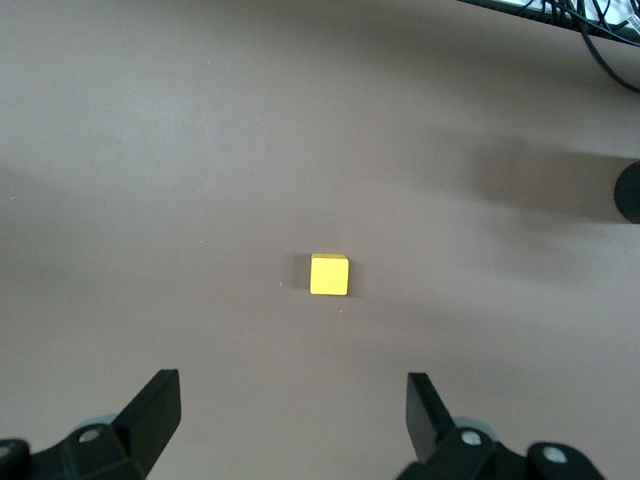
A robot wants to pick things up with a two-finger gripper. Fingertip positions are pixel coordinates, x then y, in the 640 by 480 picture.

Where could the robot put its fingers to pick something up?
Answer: [[304, 272], [352, 273]]

